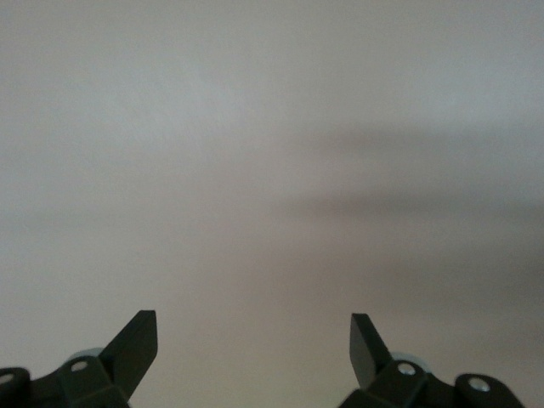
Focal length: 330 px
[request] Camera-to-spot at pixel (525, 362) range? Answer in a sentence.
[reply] The camera sees the spot at pixel (525, 362) at a depth of 58.4cm.
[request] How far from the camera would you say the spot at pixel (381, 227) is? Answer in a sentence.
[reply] In camera coordinates, the spot at pixel (381, 227) has a depth of 53.8cm.
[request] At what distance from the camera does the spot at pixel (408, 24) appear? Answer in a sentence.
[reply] In camera coordinates, the spot at pixel (408, 24) has a depth of 46.9cm.
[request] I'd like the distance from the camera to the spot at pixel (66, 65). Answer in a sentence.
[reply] The camera is separated from the spot at pixel (66, 65) by 49.7cm.
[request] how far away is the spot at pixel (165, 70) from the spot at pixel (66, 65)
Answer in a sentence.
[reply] distance from the spot at pixel (66, 65) to the spot at pixel (165, 70) is roughly 15.2cm
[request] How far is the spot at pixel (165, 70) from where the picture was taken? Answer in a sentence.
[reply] In this image, the depth of the spot at pixel (165, 70) is roughly 49.4cm.
